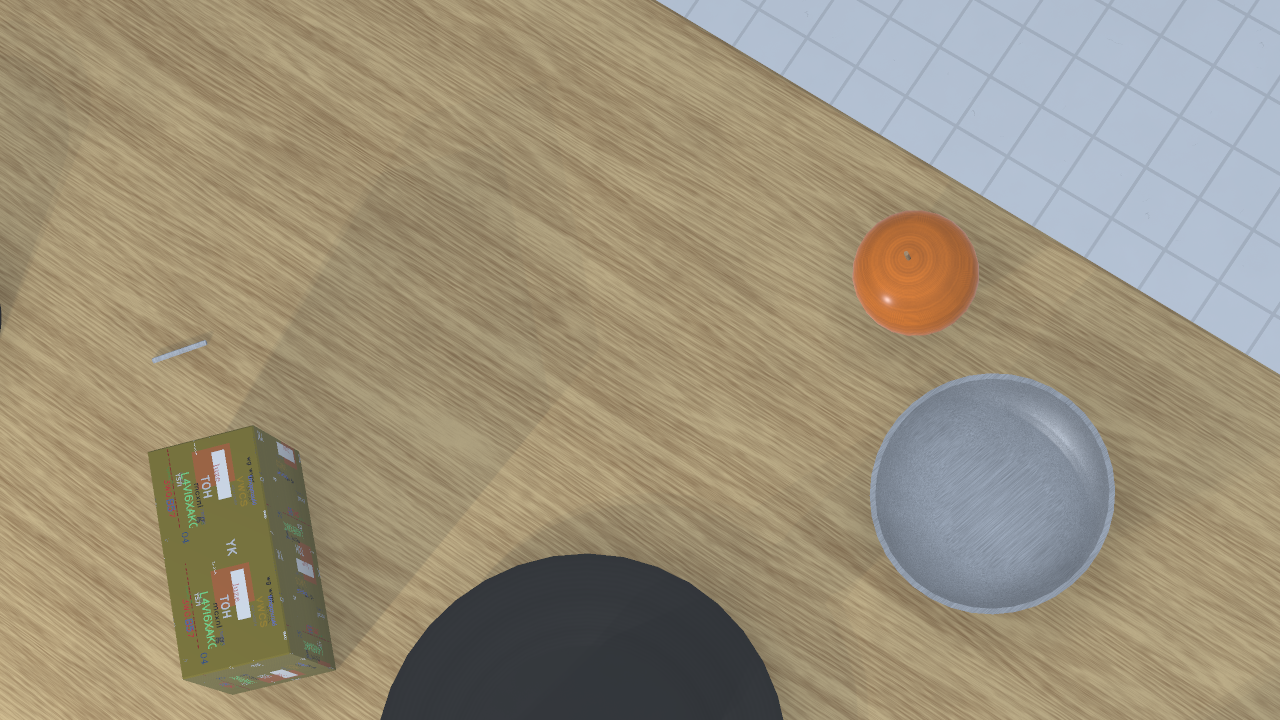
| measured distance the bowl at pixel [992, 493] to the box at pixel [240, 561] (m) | 0.41 |
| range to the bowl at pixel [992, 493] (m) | 1.53 |
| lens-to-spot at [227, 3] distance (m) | 1.70 |
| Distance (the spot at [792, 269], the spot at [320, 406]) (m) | 0.29 |
